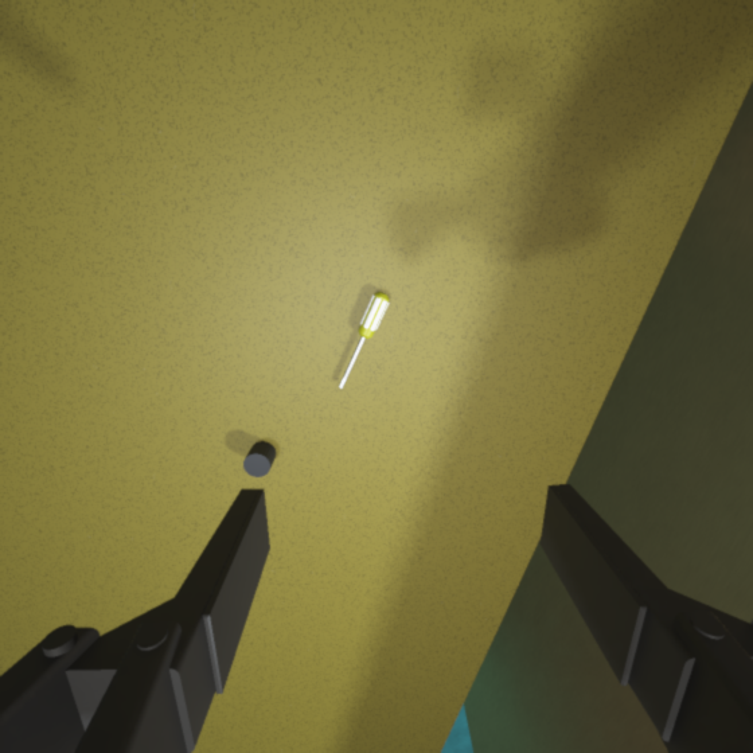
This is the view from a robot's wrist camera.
Question: How deep is the screwdriver near <369, 326> relative to the fingertips, in the gripper's pointing direction?
Answer: 26.5 centimeters

Question: What is the up/down distance the TCP must travel in the tool frame to align with the screwdriver near <369, 326>?
Answer: 0.5 centimeters up

Question: How much approach distance remains between the fingertips and the cap near <260, 459>?
Answer: 25.8 centimeters

